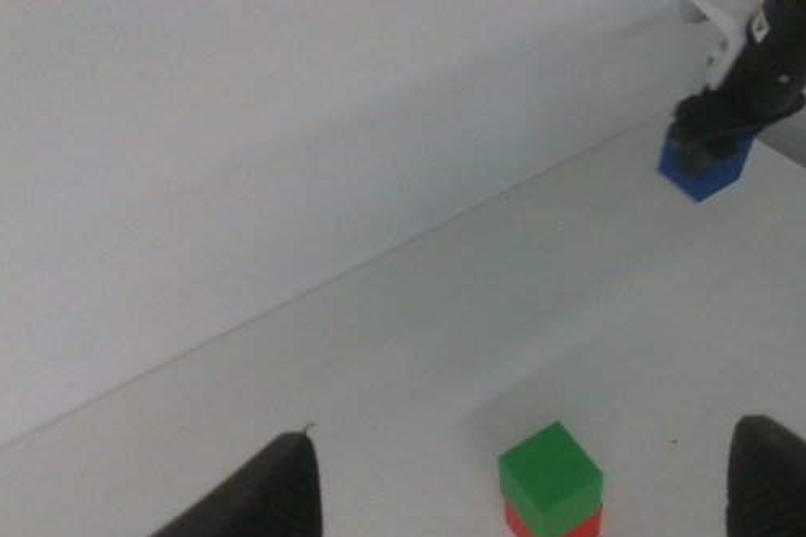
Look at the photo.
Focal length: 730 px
How much further along its pointing direction must the tool tip go to reach the level of the green cube (inches)?
11.7 inches
If I wanted my jaws lined up with the green cube, how far would I slide sideways (inches)?
right 1.2 inches
